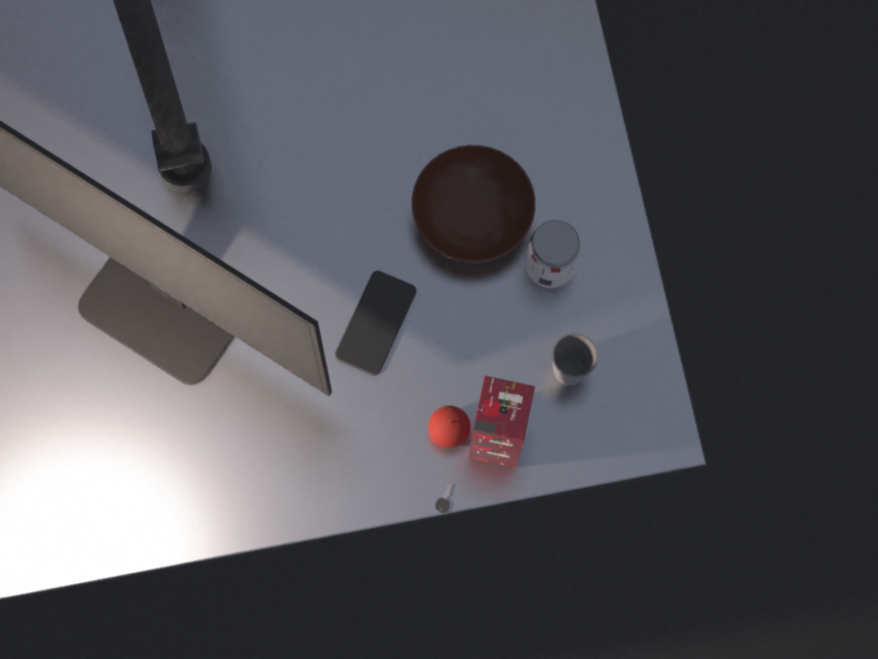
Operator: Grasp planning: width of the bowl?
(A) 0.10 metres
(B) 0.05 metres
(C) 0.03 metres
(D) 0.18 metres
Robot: (D)
